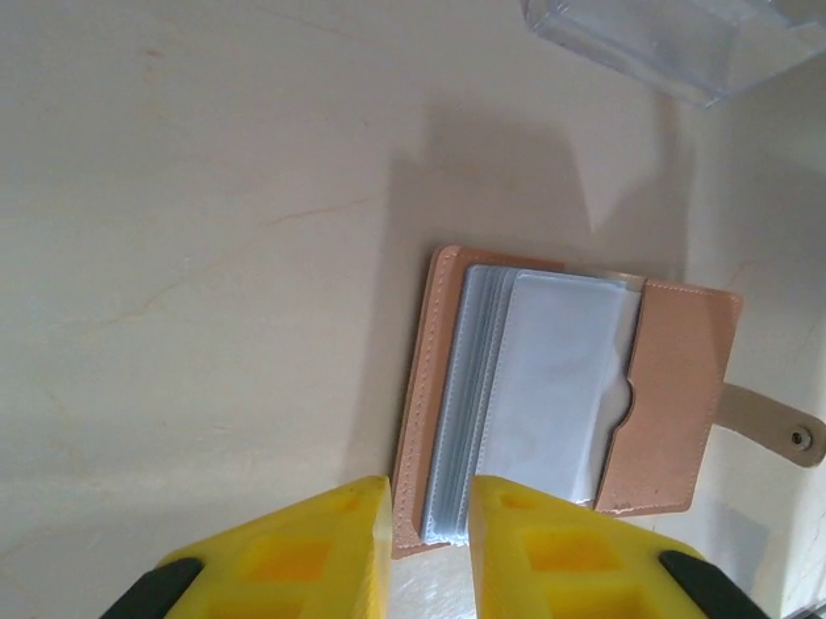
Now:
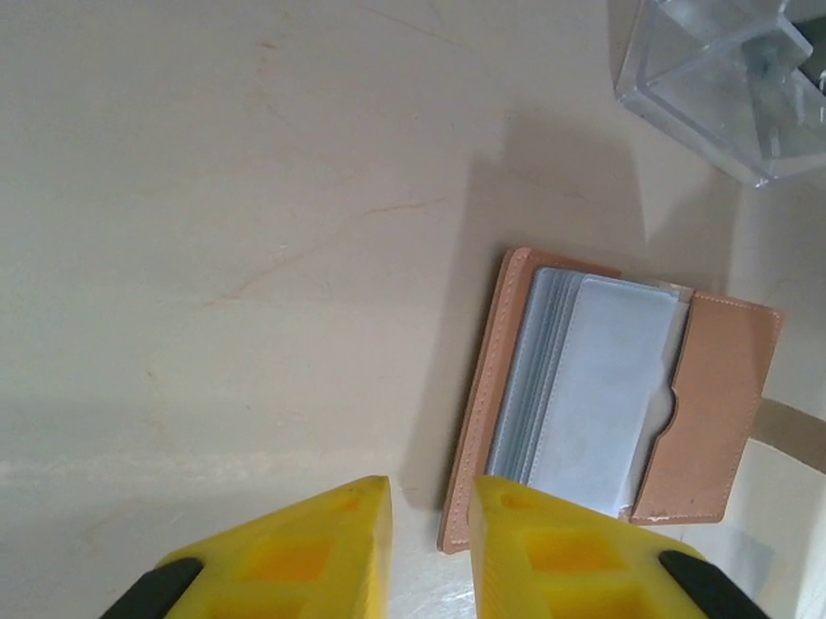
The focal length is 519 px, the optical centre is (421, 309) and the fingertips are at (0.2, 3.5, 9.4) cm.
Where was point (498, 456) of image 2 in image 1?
[441, 459]
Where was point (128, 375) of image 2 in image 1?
[27, 399]
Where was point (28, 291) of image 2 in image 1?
out of view
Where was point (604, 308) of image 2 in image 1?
[543, 303]
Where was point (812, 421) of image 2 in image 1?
[773, 405]
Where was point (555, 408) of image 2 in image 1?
[497, 407]
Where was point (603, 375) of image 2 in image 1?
[548, 371]
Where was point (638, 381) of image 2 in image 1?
[587, 375]
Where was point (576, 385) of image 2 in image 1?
[519, 383]
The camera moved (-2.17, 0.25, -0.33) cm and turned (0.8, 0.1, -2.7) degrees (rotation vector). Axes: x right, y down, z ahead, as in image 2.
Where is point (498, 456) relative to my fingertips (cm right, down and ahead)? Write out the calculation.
In image 1: (441, 459)
Lens distortion: small
Corrected for the turn = (441, 459) rotated by (-0.8, -0.1, 2.7) degrees = (433, 468)
Shift in x = 433 − 498 = -65 px
Pixels from centre = 433 − 421 = 12 px
Depth = (focal length × move right − pixels from centre × move ahead) ÷ shift = (519 × (-2.17) − 12 × (-0.33)) ÷ (-65) = (-1126.23 − (-3.96)) ÷ (-65) = -1122.27 ÷ (-65) = 17.3 cm
Right of the camera = (x − centre x) × depth ÷ focal length = (498 − 421) × 17.3 ÷ 519 = 2.6 cm
Down from the camera = (y − centre y) × depth ÷ focal length = (456 − 309) × 17.3 ÷ 519 = 4.9 cm
From the fingertips = (right, down, depth) − fingertips = (2.6, 4.9, 17.3) − (0.2, 3.5, 9.4) = (2.4, 1.4, 7.9) cm
Would closing now pinch that exact spot? no
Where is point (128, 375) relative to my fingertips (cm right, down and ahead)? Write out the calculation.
In image 1: (27, 399)
Lens distortion: small
Corrected for the turn = (27, 399) rotated by (-0.8, -0.1, 2.7) degrees = (21, 388)
Shift in x = 21 − 128 = -107 px
Pixels from centre = 21 − 421 = -400 px
Depth = (focal length × move right − pixels from centre × move ahead) ÷ shift = (519 × (-2.17) − (-400) × (-0.33)) ÷ (-107) = (-1126.23 − 132) ÷ (-107) = -1258.23 ÷ (-107) = 11.8 cm
Right of the camera = (x − centre x) × depth ÷ focal length = (128 − 421) × 11.8 ÷ 519 = -6.7 cm
Down from the camera = (y − centre y) × depth ÷ focal length = (375 − 309) × 11.8 ÷ 519 = 1.5 cm
From the fingertips = (right, down, depth) − fingertips = (-6.7, 1.5, 11.8) − (0.2, 3.5, 9.4) = (-6.9, -2.0, 2.4) cm
Would closing now pinch that exact spot? no
